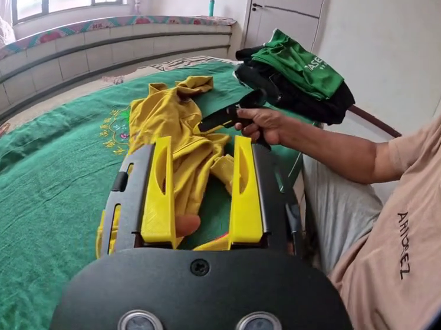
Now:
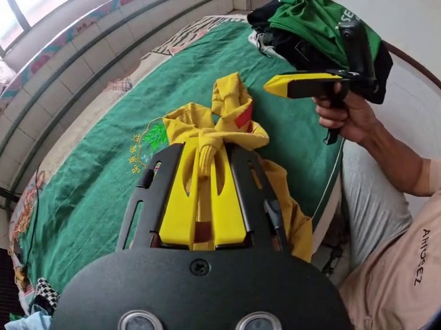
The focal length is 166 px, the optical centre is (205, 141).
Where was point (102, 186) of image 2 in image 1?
[63, 141]
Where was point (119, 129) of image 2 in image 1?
[101, 103]
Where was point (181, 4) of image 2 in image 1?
[183, 44]
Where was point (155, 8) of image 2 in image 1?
[161, 38]
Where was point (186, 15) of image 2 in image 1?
[183, 55]
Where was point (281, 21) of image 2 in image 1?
[261, 56]
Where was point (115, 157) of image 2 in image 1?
[87, 123]
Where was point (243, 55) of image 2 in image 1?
[226, 82]
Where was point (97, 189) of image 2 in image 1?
[57, 143]
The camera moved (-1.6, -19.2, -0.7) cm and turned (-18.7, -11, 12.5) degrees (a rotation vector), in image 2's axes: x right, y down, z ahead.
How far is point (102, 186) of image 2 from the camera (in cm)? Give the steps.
In image 1: (63, 141)
Lens distortion: too large to triangulate
Depth ≈ 44.8 cm
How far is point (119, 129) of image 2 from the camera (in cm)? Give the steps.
In image 1: (101, 103)
Lens distortion: too large to triangulate
Depth ≈ 53.5 cm
